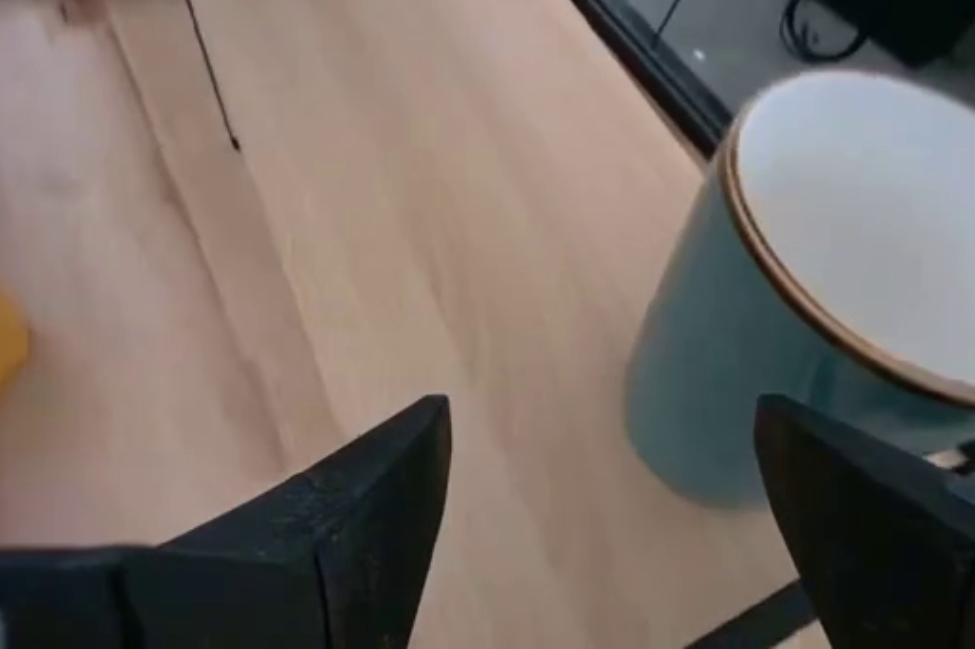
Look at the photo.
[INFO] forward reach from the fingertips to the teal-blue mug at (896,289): 20mm
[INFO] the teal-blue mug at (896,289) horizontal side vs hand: Right
